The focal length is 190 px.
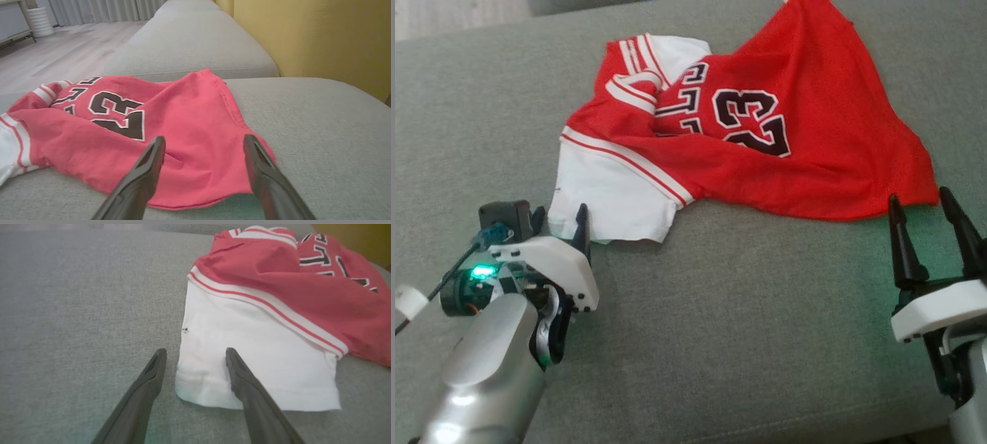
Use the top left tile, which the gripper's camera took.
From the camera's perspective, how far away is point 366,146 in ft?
0.716

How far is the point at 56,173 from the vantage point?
0.658ft

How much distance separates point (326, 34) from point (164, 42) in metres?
0.477

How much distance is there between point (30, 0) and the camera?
8.817ft

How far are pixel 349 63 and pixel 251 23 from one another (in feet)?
1.839

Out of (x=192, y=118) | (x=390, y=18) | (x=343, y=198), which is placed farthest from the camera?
(x=390, y=18)

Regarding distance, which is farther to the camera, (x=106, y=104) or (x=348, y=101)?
(x=348, y=101)

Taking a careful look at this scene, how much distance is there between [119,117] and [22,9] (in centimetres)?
312.9

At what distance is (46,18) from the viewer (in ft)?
9.114

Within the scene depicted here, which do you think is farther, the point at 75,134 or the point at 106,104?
the point at 106,104

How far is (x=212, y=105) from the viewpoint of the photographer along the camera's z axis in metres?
0.270

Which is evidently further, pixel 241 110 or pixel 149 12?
pixel 149 12

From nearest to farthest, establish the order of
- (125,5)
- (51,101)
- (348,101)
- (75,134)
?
(75,134), (51,101), (348,101), (125,5)

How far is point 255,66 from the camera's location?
559 mm

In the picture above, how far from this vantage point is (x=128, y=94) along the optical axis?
0.283 metres

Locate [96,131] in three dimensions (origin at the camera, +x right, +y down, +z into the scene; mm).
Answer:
(-101, 22, 198)

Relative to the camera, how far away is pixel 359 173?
0.613ft

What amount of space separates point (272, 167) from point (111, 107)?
233 mm

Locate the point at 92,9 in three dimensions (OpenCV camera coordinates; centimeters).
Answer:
(-171.6, -167.2, 337.6)

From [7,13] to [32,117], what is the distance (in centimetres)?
288.2

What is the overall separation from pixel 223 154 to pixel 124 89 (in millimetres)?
176

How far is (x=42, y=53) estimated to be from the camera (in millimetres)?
2091

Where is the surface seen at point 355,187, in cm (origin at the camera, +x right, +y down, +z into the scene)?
(15.6, 7.5, 17.4)
